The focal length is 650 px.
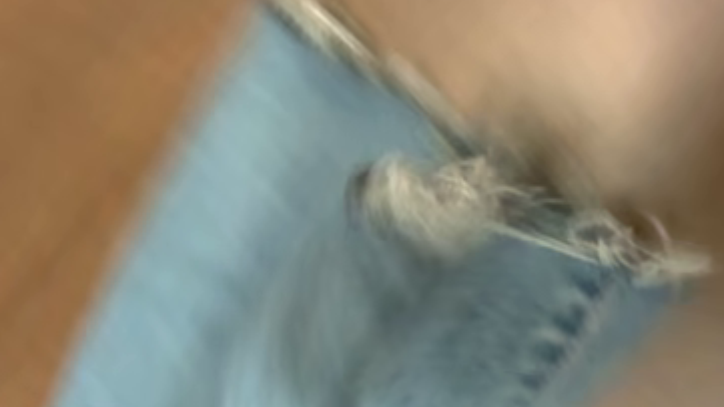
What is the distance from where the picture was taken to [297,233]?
0.751ft

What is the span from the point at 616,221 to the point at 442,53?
0.070 meters

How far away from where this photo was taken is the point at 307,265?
0.230 meters

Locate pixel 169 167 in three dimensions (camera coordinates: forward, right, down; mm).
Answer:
(248, -74, -14)

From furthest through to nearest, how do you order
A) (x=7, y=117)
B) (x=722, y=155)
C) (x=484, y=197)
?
(x=7, y=117)
(x=484, y=197)
(x=722, y=155)

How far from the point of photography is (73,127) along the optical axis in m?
0.266

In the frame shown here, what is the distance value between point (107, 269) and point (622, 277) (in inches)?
7.93

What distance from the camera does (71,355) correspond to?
0.292 meters

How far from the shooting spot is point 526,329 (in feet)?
0.657

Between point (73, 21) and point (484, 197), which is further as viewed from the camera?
point (73, 21)

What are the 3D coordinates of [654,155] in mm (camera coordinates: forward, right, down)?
(177, 78, -13)

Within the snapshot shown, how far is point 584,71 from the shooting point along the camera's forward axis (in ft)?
0.594

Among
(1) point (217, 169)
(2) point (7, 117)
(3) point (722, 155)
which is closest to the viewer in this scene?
(3) point (722, 155)

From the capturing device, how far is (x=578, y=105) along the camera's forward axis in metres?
0.183

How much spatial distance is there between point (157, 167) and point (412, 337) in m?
0.118

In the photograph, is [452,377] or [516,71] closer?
[516,71]

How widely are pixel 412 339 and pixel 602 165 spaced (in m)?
0.083

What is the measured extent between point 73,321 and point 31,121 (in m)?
0.091

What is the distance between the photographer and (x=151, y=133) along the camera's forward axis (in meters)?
0.249

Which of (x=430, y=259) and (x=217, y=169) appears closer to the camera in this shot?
(x=430, y=259)

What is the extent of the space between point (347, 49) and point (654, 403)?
14.0 cm

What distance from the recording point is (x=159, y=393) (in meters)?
0.272

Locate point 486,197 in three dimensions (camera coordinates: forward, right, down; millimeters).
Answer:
(198, 37, -2)
